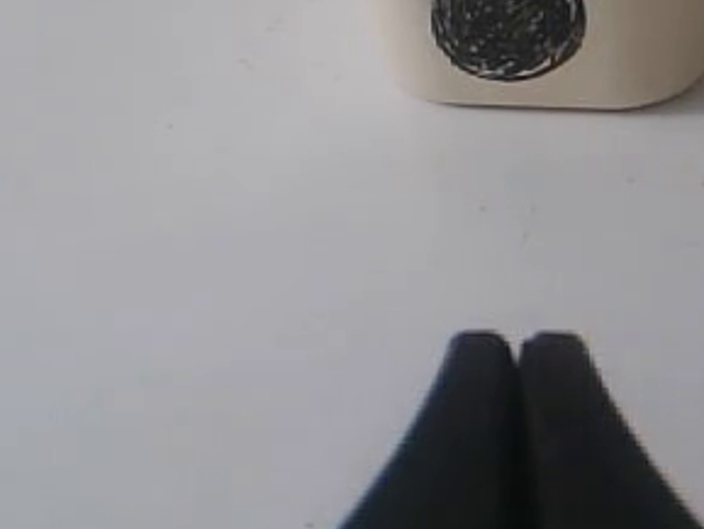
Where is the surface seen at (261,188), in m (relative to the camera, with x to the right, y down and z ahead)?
(-0.037, -0.032, 0.508)

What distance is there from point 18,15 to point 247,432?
1.283ft

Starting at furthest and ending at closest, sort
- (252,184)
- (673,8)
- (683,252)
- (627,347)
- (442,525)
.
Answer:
1. (252,184)
2. (673,8)
3. (683,252)
4. (627,347)
5. (442,525)

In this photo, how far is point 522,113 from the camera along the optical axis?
1.720 feet

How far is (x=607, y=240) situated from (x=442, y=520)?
0.369 meters

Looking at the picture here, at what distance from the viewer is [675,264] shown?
42.3cm

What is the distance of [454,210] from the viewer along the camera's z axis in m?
0.472

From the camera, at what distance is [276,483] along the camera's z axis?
373 millimetres

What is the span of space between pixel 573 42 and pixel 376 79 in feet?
0.380

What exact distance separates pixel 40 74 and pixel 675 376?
15.16 inches

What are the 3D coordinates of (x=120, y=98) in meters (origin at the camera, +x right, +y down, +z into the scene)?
(-0.111, -0.081, 0.594)

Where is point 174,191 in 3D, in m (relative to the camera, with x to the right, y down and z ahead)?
(-0.074, -0.031, 0.519)

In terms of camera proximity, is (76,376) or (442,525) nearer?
(442,525)

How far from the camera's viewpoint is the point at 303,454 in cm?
38.1

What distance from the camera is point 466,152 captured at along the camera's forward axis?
50.7 cm

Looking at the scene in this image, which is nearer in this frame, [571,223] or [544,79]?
[571,223]

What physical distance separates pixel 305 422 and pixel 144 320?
87 mm

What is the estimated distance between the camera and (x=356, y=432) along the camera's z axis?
38.5 centimetres

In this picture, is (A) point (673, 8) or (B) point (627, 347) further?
(A) point (673, 8)

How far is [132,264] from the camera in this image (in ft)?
1.570

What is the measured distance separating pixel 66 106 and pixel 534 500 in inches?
21.06

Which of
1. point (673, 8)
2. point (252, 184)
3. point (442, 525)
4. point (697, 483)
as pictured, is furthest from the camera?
point (252, 184)

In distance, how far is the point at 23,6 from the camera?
0.705 meters
